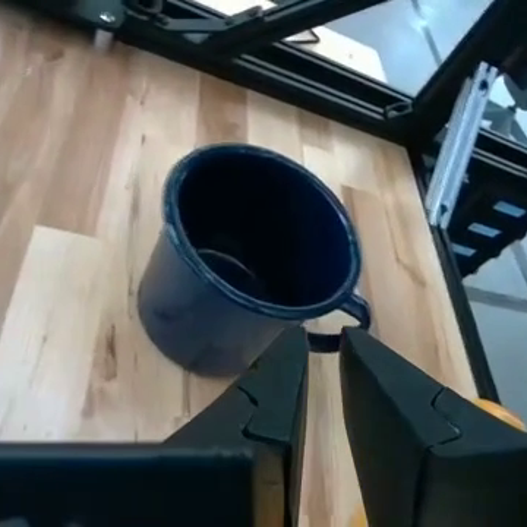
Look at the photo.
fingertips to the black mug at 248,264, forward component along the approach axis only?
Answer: 19.0 cm
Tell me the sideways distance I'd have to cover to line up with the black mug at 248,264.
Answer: Left by 3.6 cm
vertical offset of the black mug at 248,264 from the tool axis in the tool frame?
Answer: Down by 4.6 cm
